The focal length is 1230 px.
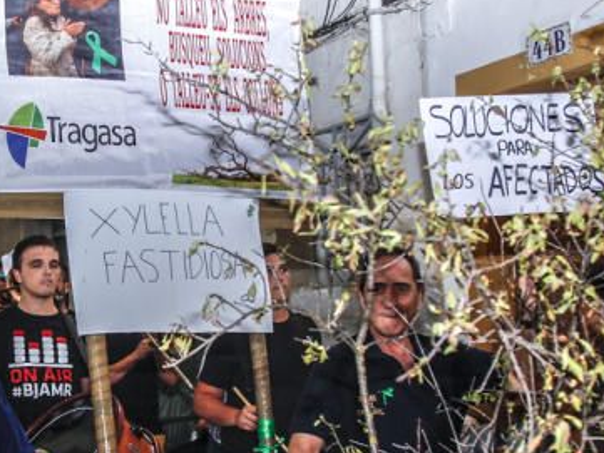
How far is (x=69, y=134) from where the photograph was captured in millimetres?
7189

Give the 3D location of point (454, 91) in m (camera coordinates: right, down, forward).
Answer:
(1.04, -0.95, 8.96)

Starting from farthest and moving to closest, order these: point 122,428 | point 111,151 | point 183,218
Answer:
1. point 111,151
2. point 122,428
3. point 183,218

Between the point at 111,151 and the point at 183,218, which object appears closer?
the point at 183,218

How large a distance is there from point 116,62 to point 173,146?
627mm

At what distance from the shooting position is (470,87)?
8746 mm

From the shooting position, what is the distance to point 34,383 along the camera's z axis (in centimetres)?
586

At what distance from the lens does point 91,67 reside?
7361 mm

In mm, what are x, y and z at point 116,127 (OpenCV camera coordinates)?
(-1118, -599, 7403)

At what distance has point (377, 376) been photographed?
4672mm

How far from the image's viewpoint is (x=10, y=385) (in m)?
5.79

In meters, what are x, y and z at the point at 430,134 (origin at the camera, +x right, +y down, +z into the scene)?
(0.57, -0.42, 5.78)

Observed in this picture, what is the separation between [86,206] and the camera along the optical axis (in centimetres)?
490

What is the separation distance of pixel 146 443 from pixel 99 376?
5.12 ft

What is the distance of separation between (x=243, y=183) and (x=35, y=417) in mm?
2361

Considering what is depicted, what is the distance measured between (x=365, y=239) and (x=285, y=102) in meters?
4.75

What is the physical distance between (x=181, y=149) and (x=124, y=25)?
33.2 inches

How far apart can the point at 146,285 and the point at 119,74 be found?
276 centimetres

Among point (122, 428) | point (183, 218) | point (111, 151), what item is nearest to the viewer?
point (183, 218)

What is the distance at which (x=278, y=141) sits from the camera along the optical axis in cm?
322

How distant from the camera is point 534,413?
9.62 ft

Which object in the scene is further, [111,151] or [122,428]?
[111,151]
